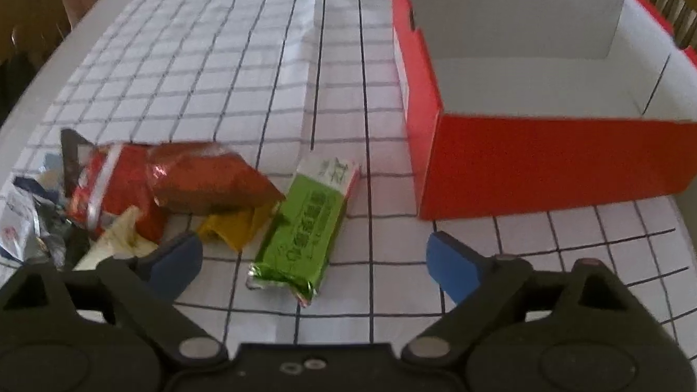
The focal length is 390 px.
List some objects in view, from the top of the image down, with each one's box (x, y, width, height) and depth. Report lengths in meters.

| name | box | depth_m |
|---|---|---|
| red snack package | [147, 142, 137, 73] | 0.230 |
| red snack package | [67, 143, 101, 99] | 0.282 |
| green snack package | [247, 154, 112, 152] | 0.244 |
| yellow wrapper | [197, 204, 78, 48] | 0.259 |
| yellow wrapper | [74, 206, 83, 64] | 0.244 |

